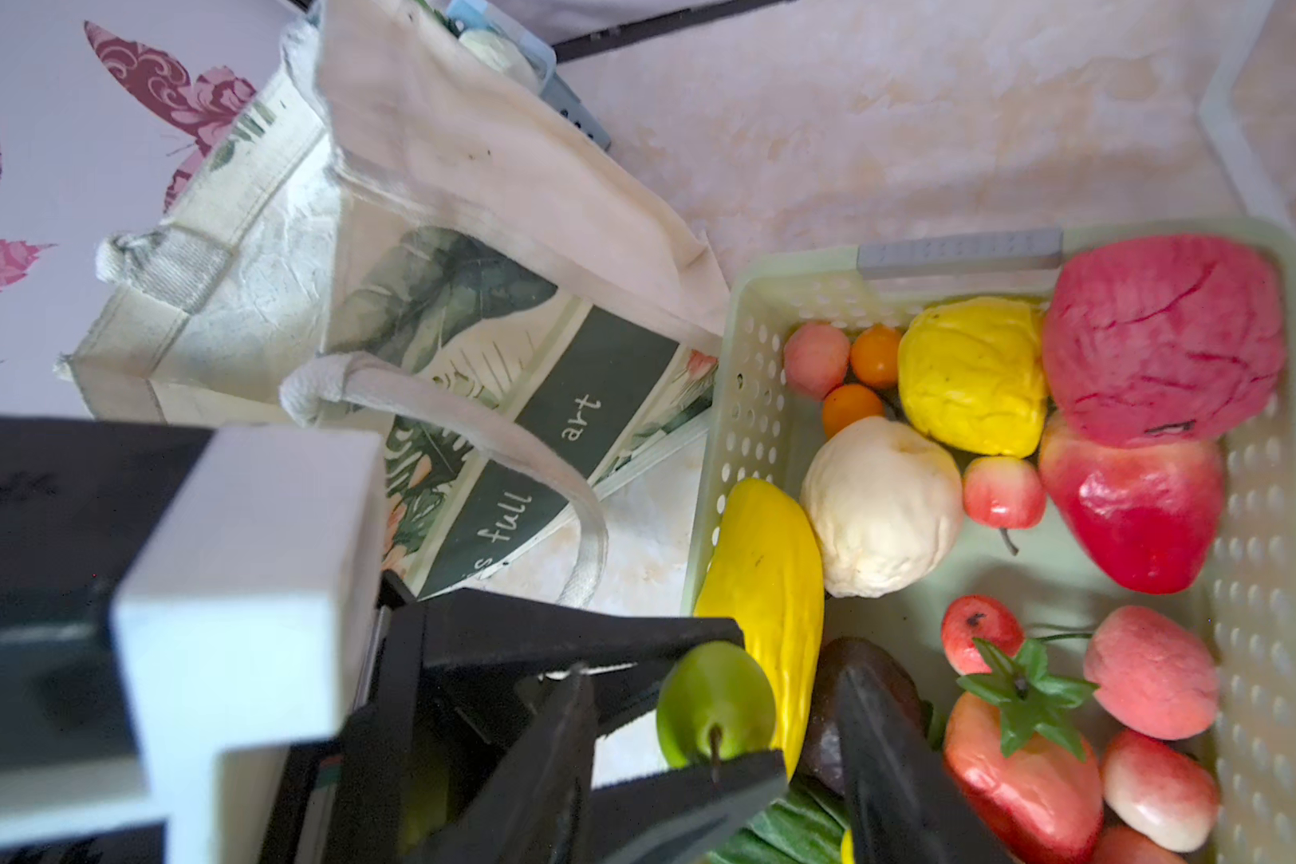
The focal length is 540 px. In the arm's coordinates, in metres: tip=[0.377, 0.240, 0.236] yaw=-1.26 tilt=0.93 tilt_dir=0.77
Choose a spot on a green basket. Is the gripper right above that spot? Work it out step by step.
Green basket: at (1258, 599)
Going straight down, the gripper lands at: (924, 626)
Offset right in the picture ≈ 0.115 m
Offset up in the picture ≈ 0.012 m
Picture right, in the arm's axes = (cos(yaw), sin(yaw)) = (cos(-1.26), sin(-1.26)) = (0.306, -0.952)
Picture up, in the arm's axes = (-sin(yaw), cos(yaw)) = (0.952, 0.306)
Move = offset right × picture right + offset up × picture up = 0.115 × (0.306, -0.952) + 0.012 × (0.952, 0.306) = (0.047, -0.106) m
Target = tip + move = (0.377, 0.240) + (0.047, -0.106) = (0.424, 0.134) m
Length of the move = √(0.047² + (-0.106)²) = 0.116 m
Lined up (within 0.02 m)? 0.116 ≥ 0.02, so no
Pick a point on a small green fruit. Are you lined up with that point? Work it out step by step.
Small green fruit: at (716, 708)
Going straight down, the gripper lands at: (924, 626)
Offset right in the picture ≈ -0.017 m
Offset up in the picture ≈ -0.008 m
Picture right, in the arm's axes = (cos(yaw), sin(yaw)) = (cos(-1.26), sin(-1.26)) = (0.306, -0.952)
Picture up, in the arm's axes = (-sin(yaw), cos(yaw)) = (0.952, 0.306)
Move = offset right × picture right + offset up × picture up = -0.017 × (0.306, -0.952) + (-0.008) × (0.952, 0.306) = (-0.013, 0.014) m
Target = tip + move = (0.377, 0.240) + (-0.013, 0.014) = (0.364, 0.254) m
Length of the move = √((-0.013)² + 0.014²) = 0.019 m
Lined up (within 0.02 m)? 0.019 < 0.02, so yes
